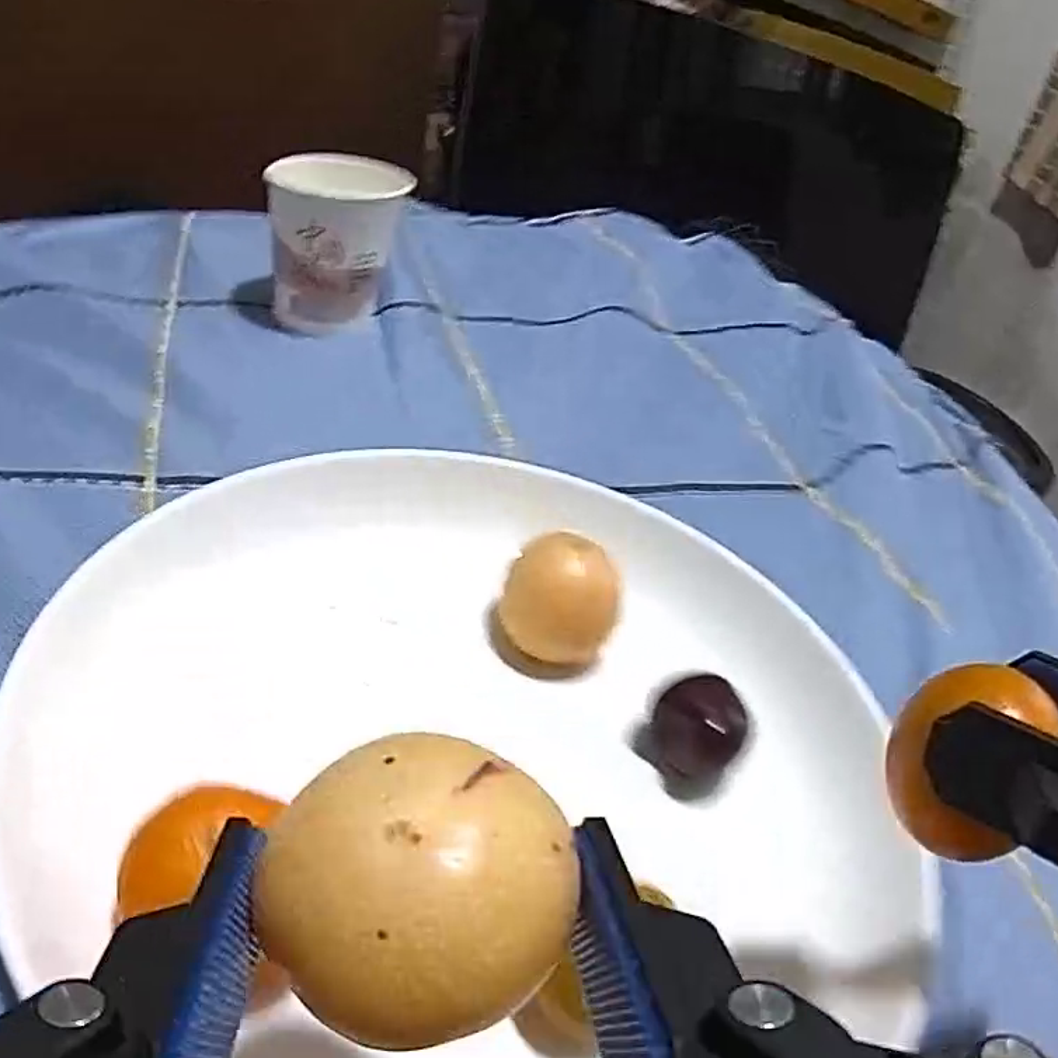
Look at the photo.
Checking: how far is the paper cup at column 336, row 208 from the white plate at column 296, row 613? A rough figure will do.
About 0.22m apart.
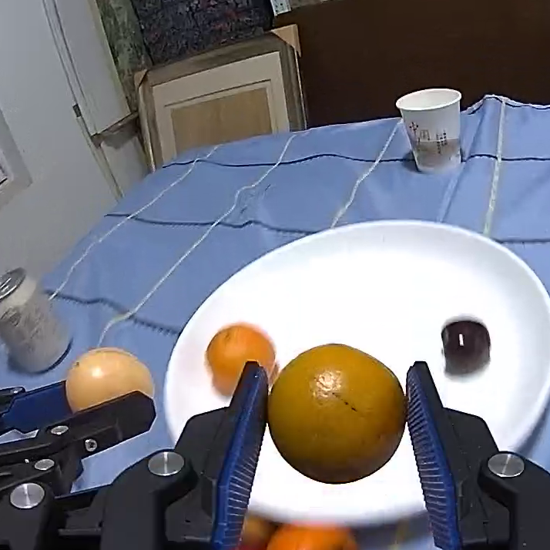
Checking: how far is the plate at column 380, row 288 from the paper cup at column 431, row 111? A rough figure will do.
About 0.22m apart.
